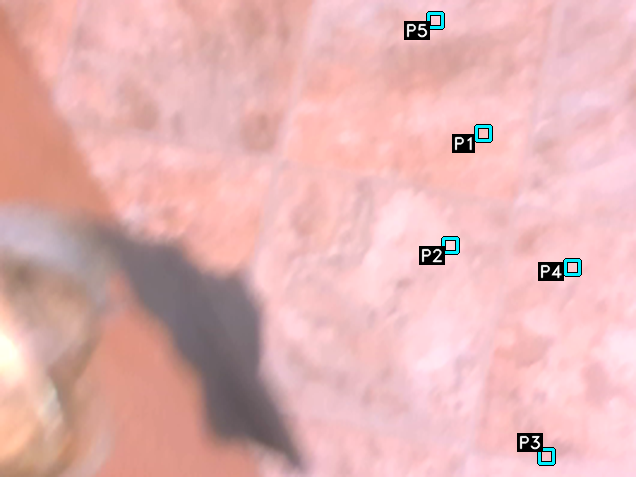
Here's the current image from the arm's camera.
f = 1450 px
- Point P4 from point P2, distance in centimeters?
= 10.0
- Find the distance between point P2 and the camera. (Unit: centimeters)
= 119.2
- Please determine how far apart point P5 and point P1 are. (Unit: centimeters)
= 10.9
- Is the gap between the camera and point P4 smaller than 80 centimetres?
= No.
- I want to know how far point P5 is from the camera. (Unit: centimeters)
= 124.6
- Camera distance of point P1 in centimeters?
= 121.5
